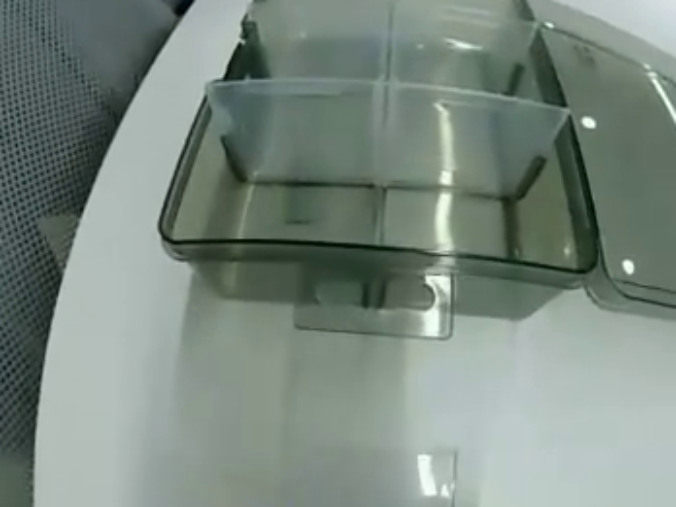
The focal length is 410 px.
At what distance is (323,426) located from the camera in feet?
0.393

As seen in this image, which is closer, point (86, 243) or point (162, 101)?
point (86, 243)

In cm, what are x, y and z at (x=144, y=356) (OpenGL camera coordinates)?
(-7.1, -3.4, -13.4)

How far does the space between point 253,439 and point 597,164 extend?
6.13 inches

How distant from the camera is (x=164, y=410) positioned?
0.410 feet

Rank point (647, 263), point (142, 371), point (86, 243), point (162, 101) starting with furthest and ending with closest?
point (162, 101) > point (86, 243) > point (142, 371) > point (647, 263)

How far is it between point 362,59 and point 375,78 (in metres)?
0.017

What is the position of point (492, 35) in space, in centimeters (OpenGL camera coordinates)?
(7.5, 11.7, -18.2)

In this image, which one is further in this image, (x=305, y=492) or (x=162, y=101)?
(x=162, y=101)

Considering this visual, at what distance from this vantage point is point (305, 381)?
0.415ft

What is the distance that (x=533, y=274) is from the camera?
0.302 feet

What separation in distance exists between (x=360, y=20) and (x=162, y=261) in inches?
5.96

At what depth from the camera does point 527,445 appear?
0.367 ft

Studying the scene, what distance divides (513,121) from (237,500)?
0.147 m

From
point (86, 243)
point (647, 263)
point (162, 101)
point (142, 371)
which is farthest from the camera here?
point (162, 101)

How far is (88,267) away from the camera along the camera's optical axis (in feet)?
0.501

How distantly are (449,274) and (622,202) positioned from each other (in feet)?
0.274

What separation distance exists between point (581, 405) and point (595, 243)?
6.1 cm

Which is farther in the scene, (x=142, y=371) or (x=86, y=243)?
(x=86, y=243)

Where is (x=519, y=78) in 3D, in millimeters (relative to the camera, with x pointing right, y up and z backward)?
(74, 78, -152)

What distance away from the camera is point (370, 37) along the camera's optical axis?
200 mm

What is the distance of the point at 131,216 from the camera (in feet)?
0.529

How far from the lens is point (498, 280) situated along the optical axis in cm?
9.7
